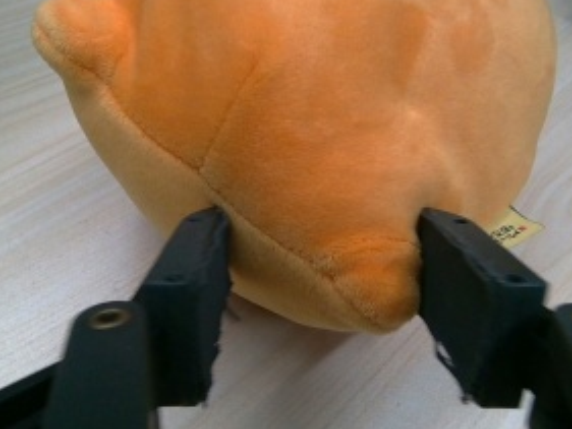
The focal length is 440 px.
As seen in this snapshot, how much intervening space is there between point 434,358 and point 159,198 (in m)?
0.10

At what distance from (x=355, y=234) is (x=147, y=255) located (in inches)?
3.75

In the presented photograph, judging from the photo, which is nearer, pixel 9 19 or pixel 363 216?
pixel 363 216

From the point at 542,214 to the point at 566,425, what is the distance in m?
0.15

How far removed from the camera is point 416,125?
3.60 inches

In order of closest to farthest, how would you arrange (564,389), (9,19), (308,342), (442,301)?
(564,389) → (442,301) → (308,342) → (9,19)

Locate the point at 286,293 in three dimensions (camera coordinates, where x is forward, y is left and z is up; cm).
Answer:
(9.4, 0.0, -1.7)

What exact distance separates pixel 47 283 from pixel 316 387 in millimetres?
95

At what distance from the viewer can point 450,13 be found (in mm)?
106

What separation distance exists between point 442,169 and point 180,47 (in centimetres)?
6.0

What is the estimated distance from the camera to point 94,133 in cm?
10.0

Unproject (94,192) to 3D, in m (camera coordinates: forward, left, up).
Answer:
(0.171, 0.074, 0.009)

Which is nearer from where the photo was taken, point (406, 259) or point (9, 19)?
point (406, 259)

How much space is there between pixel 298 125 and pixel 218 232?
26 millimetres

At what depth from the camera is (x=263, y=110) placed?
3.60 inches

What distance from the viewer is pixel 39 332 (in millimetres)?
137

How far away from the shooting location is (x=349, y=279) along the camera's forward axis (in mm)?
85

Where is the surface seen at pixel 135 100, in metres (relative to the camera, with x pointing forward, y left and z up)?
(0.091, 0.031, 0.023)

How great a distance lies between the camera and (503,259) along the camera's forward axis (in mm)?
75

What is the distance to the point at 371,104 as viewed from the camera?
0.09m

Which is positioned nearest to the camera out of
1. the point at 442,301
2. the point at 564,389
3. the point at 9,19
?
the point at 564,389

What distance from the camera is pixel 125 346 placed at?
0.06m

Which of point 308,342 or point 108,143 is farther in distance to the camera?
point 308,342
